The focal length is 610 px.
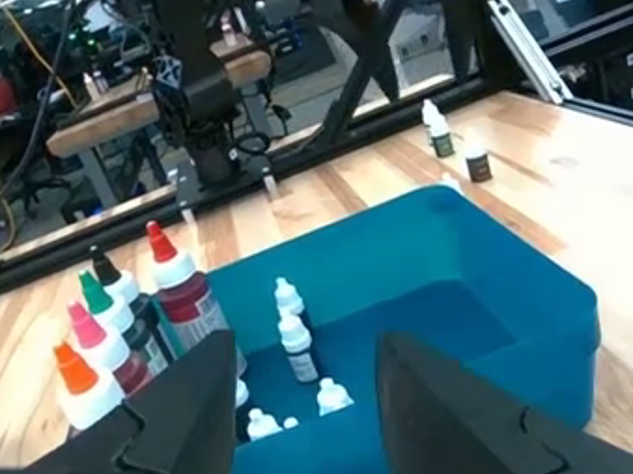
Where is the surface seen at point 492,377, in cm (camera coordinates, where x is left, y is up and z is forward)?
(-7.3, -6.0, 26.3)

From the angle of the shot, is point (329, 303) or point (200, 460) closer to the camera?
point (200, 460)

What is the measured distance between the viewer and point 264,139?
2.481 feet

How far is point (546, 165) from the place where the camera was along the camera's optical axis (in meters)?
0.554

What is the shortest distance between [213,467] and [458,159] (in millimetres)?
589

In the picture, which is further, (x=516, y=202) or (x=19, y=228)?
(x=19, y=228)

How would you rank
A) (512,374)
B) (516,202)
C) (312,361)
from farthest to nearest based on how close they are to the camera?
(516,202), (312,361), (512,374)

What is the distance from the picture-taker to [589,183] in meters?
0.497

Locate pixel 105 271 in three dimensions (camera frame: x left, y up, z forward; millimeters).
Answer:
(134, -22, 373)

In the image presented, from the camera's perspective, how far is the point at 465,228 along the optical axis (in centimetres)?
40.7

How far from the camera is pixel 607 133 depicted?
571 mm

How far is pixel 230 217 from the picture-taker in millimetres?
707

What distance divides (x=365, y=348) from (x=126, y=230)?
441 mm

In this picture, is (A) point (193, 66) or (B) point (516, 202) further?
(A) point (193, 66)

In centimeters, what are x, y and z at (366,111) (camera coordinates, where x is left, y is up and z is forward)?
(-6.4, 16.5, 81.1)

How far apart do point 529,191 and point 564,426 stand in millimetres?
476

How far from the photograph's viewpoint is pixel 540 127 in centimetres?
63.2

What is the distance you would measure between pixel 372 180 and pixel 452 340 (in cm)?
31.6

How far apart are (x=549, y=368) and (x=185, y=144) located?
0.534 metres

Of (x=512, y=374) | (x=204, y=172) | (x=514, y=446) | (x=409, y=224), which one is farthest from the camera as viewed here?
(x=204, y=172)

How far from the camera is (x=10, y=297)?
694mm

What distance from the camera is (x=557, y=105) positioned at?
0.669 m

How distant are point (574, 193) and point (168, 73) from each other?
0.428 metres
